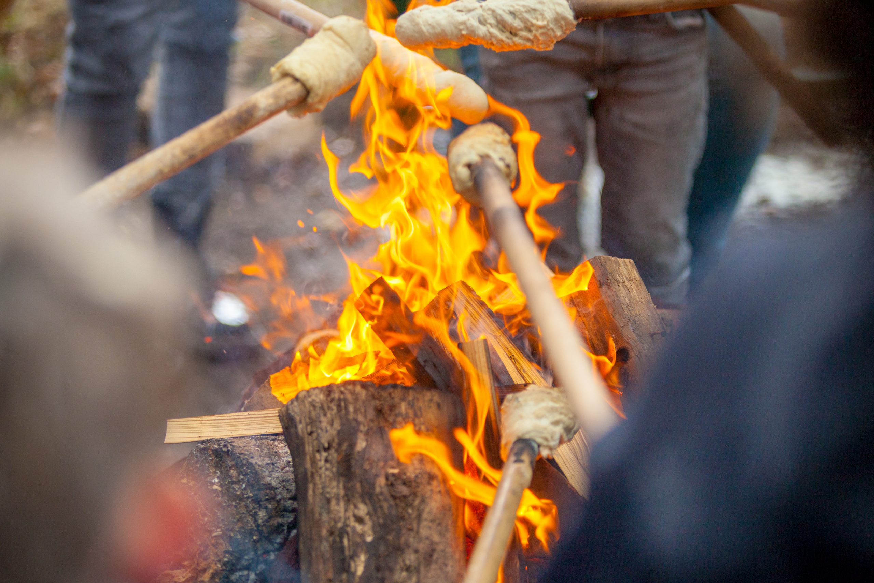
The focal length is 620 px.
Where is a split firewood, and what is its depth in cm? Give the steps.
Location: (620, 317)
Edges: (595, 258), (640, 378)
Size in the image = sqrt((640 - 595)^2 + (378 - 258)^2) = 128 px
Physical size ≈ 13.7 cm
Distance = focal length * physical size / size in the image = 620 * 13.7 / 128 = 66.4 cm
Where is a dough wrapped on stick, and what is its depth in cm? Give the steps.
Location: (253, 111)
Edges: (94, 203), (369, 38)
Size in the image = sqrt((369 - 94)^2 + (203 - 38)^2) = 321 px
Physical size ≈ 30.6 cm
Distance = focal length * physical size / size in the image = 620 * 30.6 / 321 = 59.1 cm
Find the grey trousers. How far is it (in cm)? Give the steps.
Location: (625, 134)
Edges: (593, 24), (659, 302)
Size in the image = sqrt((659 - 593)^2 + (302 - 24)^2) = 286 px
Physical size ≈ 42.1 cm
Distance = focal length * physical size / size in the image = 620 * 42.1 / 286 = 91.3 cm
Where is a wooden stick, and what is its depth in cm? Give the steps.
Location: (545, 302)
Edges: (480, 163), (603, 433)
Size in the image = sqrt((603 - 480)^2 + (433 - 163)^2) = 297 px
Physical size ≈ 24.2 cm
Distance = focal length * physical size / size in the image = 620 * 24.2 / 297 = 50.5 cm
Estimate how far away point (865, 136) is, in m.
0.33
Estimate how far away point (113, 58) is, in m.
1.01
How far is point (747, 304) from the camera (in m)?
0.34
